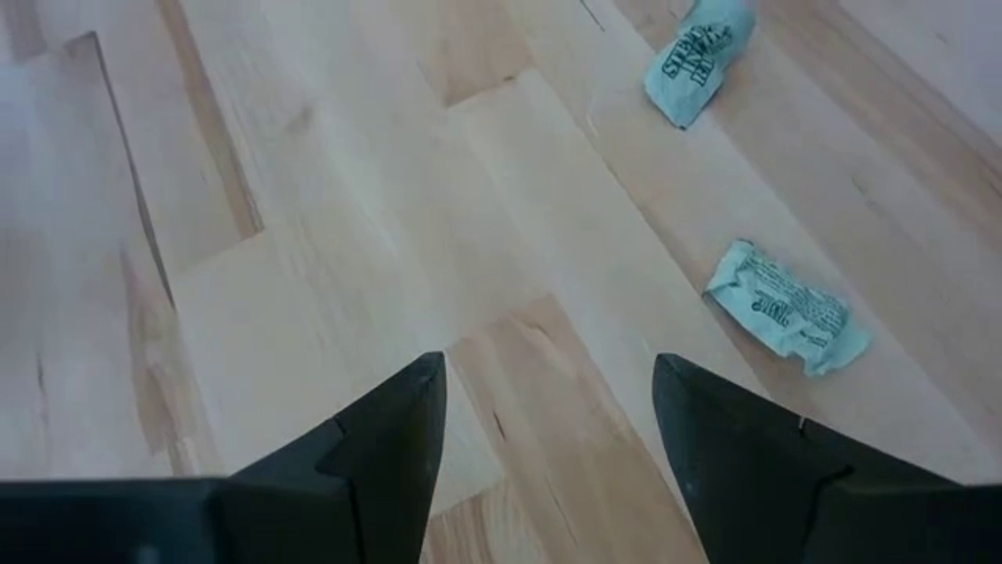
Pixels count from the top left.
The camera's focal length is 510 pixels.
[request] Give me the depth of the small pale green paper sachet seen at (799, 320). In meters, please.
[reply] 0.162 meters
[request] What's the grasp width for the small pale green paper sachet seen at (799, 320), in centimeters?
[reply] 2.3 centimeters
